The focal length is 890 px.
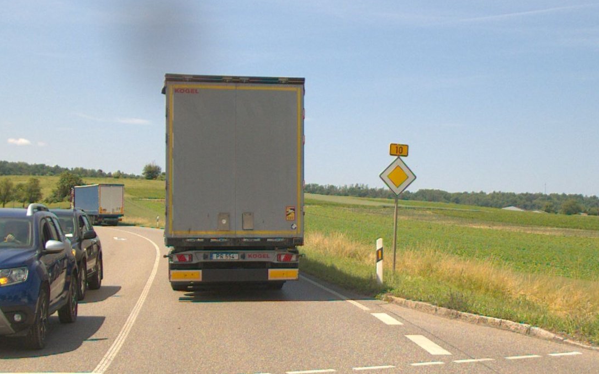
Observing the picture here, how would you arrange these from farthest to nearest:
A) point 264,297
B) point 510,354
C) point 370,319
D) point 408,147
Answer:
point 408,147 > point 264,297 > point 370,319 > point 510,354

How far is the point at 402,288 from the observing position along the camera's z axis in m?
16.5

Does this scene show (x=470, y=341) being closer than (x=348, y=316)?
Yes

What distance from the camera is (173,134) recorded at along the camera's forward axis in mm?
15846

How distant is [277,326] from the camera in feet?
42.2

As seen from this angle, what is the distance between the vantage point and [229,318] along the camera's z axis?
45.8 feet

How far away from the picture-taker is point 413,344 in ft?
36.5

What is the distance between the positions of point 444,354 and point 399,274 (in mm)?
10481

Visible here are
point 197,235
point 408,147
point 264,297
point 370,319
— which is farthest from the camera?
point 408,147

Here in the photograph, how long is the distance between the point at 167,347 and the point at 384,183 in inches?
351

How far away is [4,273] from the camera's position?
394 inches

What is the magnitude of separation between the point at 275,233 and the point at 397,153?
172 inches

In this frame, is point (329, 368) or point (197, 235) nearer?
point (329, 368)

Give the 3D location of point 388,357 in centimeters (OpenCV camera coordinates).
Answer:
(101, 185, 1004)

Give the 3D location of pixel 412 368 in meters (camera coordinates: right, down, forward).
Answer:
(1.19, 1.83, 9.37)

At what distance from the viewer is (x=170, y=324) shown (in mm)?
12923

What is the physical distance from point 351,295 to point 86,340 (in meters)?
7.42

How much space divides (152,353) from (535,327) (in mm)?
5144

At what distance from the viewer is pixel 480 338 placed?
11518 mm

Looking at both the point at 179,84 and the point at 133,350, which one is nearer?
the point at 133,350

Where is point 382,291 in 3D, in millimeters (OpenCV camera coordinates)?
(1609, 1917, 17082)

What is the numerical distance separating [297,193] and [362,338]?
23.8 feet

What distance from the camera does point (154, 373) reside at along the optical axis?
29.6 feet
